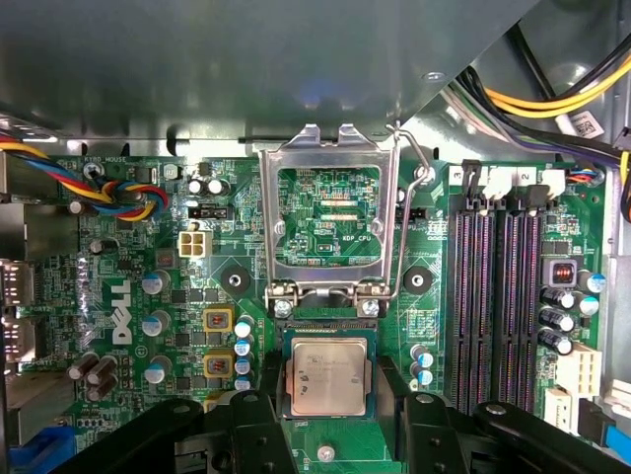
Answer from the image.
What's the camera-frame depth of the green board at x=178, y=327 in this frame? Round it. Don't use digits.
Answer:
sixteen centimetres
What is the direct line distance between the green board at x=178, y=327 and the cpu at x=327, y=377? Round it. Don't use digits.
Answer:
six centimetres
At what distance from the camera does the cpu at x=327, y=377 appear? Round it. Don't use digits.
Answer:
fifteen centimetres
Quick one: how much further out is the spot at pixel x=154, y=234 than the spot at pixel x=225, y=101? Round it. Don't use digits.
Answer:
five centimetres
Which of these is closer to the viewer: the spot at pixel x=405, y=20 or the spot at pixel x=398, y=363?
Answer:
the spot at pixel x=405, y=20
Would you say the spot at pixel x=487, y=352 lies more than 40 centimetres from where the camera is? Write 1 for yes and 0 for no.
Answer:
0
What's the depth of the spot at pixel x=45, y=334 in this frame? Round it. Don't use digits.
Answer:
sixteen centimetres
